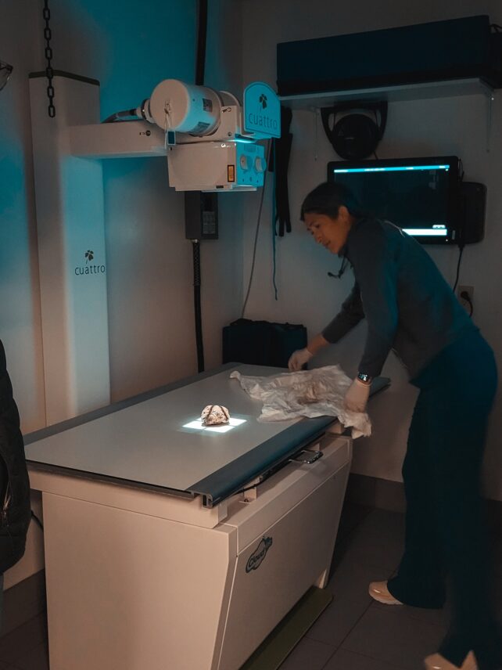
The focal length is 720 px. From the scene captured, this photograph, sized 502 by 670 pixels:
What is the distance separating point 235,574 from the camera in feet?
5.81

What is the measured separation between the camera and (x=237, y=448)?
1948mm

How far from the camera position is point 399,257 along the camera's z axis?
84.8 inches

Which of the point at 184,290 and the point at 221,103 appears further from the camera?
the point at 184,290

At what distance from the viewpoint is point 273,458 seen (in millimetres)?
1868

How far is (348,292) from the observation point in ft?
11.0

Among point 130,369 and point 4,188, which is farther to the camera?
point 130,369

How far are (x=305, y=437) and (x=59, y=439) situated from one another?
27.2 inches

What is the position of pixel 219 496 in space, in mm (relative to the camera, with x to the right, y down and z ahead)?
(-72, 367, 1642)

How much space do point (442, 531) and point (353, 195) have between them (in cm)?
105

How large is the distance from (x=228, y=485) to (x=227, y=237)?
6.31ft

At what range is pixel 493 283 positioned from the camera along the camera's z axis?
3.01 meters

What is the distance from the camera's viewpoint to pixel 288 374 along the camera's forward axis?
2.60 m

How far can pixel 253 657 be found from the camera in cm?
218

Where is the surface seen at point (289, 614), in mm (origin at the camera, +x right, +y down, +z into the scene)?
(130, 938, 2422)

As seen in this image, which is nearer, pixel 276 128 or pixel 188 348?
pixel 276 128

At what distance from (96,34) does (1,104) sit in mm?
542

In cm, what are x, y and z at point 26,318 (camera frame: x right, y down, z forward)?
(-72, -5, 230)

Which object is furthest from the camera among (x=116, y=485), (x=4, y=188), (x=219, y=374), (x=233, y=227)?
(x=233, y=227)

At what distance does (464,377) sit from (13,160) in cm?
151

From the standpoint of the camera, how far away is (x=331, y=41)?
286 centimetres

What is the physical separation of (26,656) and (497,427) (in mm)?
2035

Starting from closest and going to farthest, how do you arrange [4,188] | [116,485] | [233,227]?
[116,485], [4,188], [233,227]
